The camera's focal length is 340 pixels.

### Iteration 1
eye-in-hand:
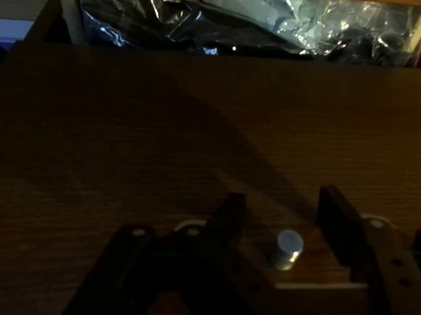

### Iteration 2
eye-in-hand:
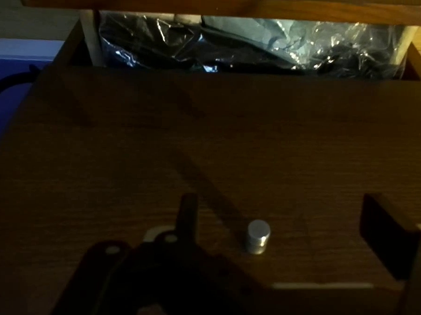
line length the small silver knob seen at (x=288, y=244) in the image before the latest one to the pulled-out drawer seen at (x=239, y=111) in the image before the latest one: 4.1 inches
